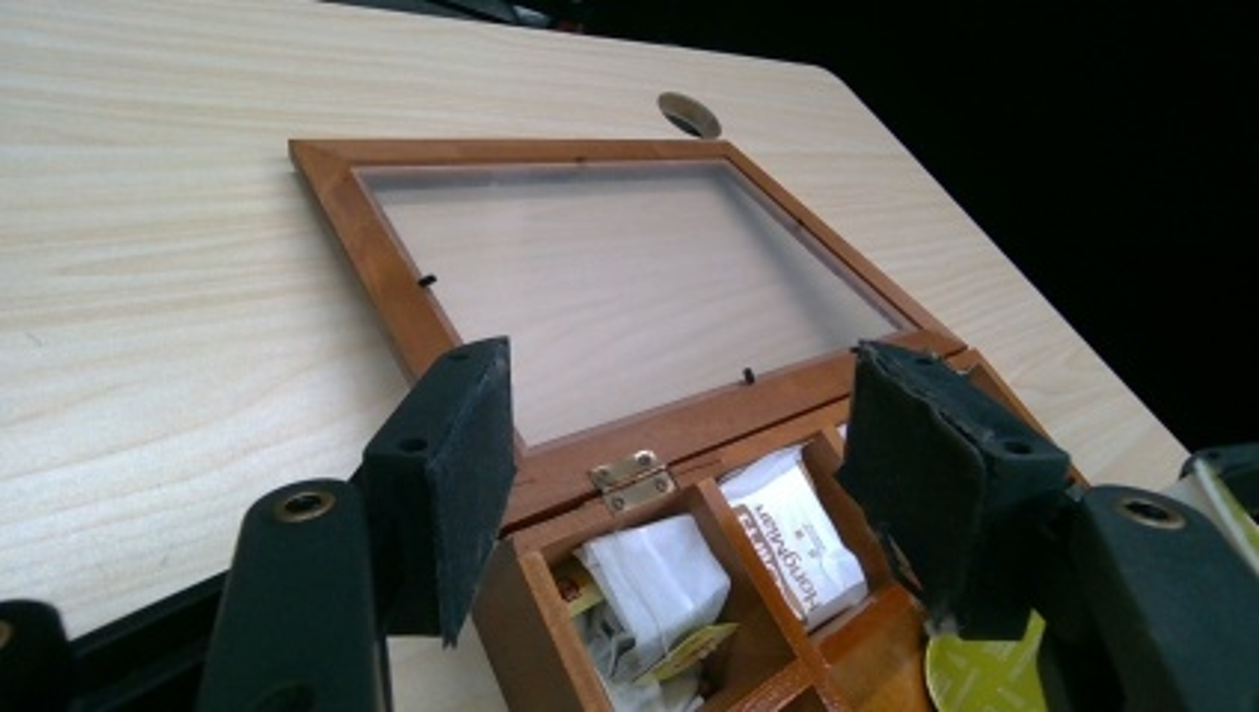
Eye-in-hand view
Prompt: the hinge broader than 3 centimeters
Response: nope

